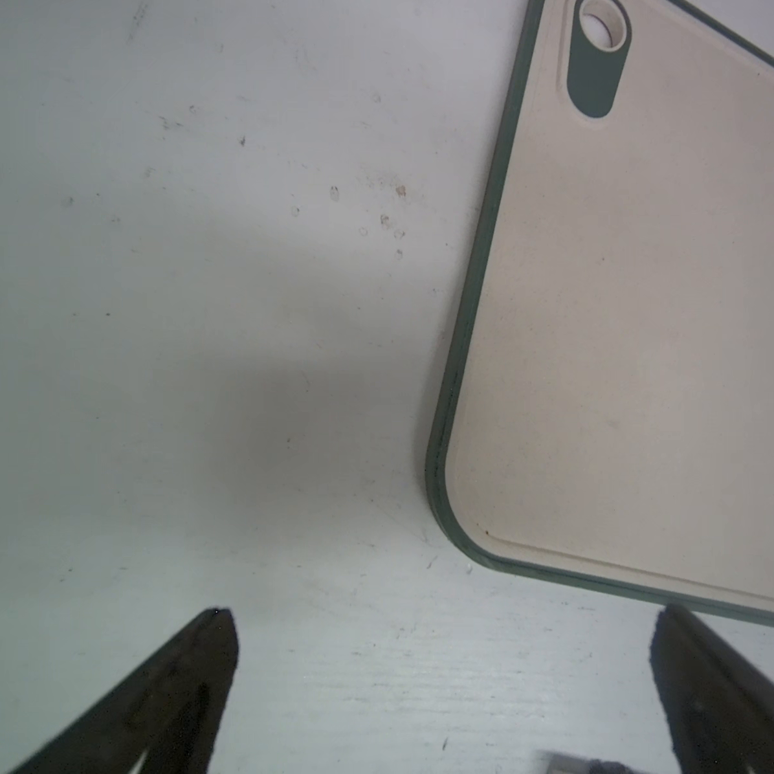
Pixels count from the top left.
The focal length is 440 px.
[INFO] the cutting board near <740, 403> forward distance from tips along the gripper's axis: 4.9 in
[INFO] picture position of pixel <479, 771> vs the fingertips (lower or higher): Lower
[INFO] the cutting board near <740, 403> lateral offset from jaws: Right: 5.7 in
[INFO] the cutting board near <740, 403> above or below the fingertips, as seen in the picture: Above
